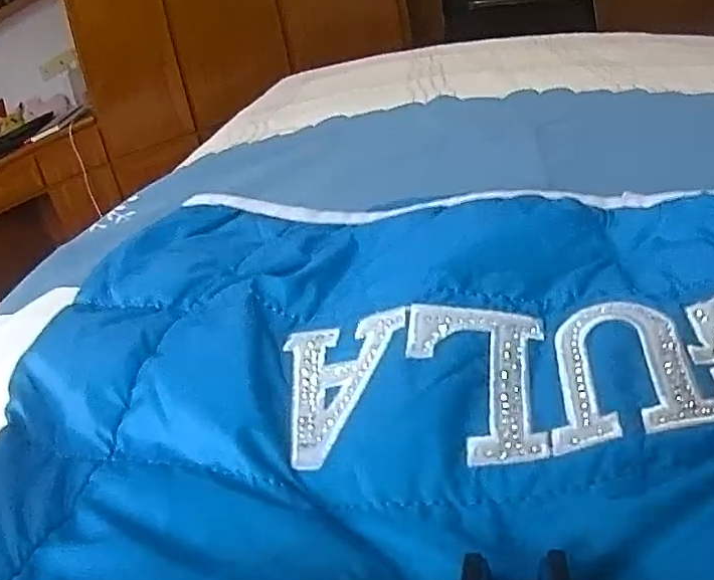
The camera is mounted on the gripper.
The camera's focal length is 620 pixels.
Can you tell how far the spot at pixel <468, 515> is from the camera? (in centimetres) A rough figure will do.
approx. 12 cm
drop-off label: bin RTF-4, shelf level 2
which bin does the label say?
bin RTF-4
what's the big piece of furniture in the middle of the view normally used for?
sleeping or resting on
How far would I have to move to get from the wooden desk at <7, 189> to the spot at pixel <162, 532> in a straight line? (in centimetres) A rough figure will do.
approx. 255 cm
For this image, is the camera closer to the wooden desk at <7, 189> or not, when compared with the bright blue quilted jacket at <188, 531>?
nope
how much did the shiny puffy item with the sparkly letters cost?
i can't tell its price from the photo.
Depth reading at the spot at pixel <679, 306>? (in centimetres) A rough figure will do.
approx. 16 cm
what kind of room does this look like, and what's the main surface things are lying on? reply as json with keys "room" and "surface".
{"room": "bedroom", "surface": "bed"}
